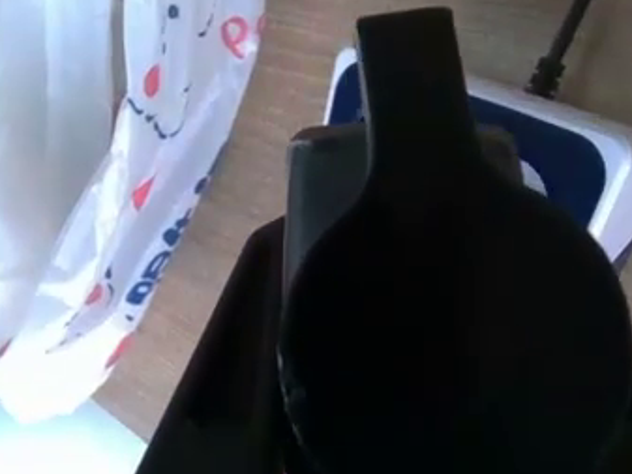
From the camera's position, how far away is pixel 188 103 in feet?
0.797

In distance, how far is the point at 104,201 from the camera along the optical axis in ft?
0.795

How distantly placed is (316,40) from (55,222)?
0.649ft

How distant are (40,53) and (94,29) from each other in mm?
47

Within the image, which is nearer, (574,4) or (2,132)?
(574,4)

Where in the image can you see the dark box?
(445, 328)

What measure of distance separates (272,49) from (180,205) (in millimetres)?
82

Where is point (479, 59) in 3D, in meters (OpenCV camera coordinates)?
(0.059, -0.064, 0.223)

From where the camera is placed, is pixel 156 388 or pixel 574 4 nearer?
pixel 574 4

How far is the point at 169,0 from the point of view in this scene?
0.698 feet

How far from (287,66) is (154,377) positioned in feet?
0.603

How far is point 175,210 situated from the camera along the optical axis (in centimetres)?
27.7

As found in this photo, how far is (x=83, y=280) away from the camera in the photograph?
0.841 ft

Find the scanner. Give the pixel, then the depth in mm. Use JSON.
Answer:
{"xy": [619, 158], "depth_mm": 155}

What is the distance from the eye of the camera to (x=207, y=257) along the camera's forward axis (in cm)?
31.4

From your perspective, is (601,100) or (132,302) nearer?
(601,100)

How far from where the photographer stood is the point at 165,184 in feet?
0.851

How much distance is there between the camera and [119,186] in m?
0.237

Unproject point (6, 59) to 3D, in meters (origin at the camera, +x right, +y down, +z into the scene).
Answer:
(-0.179, -0.103, 0.366)
